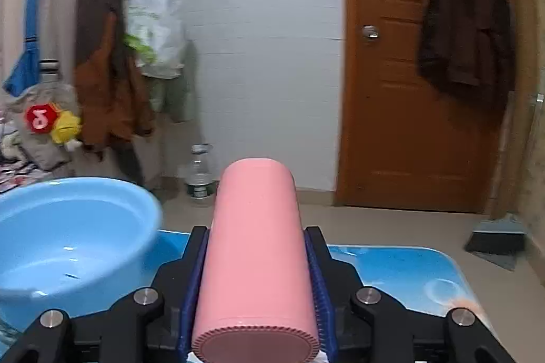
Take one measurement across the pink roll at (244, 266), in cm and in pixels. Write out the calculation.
Actual size ≈ 3.1 cm
Edges: (203, 266), (308, 266)
Size in the image = 308 − 203 = 105 px
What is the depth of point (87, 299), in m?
0.227
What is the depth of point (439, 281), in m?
0.331
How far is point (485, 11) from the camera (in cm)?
101.9
